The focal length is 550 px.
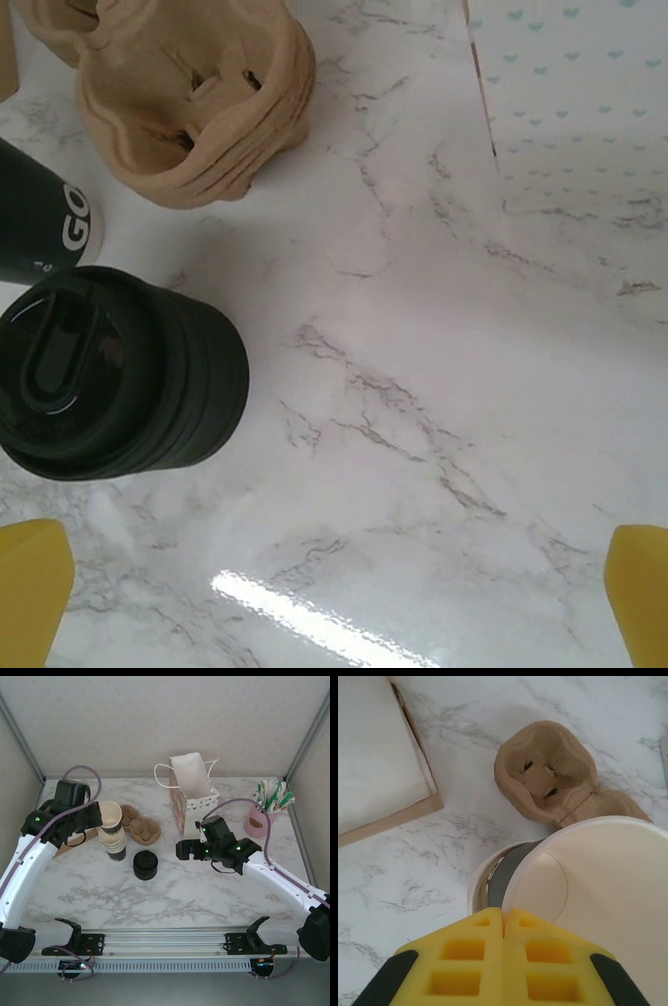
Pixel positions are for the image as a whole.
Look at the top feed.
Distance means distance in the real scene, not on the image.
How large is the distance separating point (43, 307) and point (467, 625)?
0.215 meters

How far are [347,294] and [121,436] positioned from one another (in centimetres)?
11.8

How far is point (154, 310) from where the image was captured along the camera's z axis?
22.1 cm

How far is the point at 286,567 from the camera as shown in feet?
0.832

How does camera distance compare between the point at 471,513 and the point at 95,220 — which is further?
the point at 95,220

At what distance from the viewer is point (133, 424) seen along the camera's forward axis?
215 mm

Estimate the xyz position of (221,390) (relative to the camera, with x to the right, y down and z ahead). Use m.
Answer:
(-0.053, 0.027, 0.259)

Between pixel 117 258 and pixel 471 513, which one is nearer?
pixel 471 513

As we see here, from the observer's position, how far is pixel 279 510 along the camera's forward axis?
0.259 metres

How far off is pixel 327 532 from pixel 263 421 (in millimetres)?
61

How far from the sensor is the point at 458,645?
22.1 centimetres

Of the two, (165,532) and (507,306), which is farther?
(165,532)

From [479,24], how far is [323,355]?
0.536 feet

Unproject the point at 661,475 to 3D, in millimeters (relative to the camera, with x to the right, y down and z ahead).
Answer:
(124, 53, 204)

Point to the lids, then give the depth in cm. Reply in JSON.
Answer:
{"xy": [99, 375], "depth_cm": 21.0}

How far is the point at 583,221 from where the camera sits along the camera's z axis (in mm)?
229

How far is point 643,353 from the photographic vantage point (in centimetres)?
21.3

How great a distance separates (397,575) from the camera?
0.769 feet
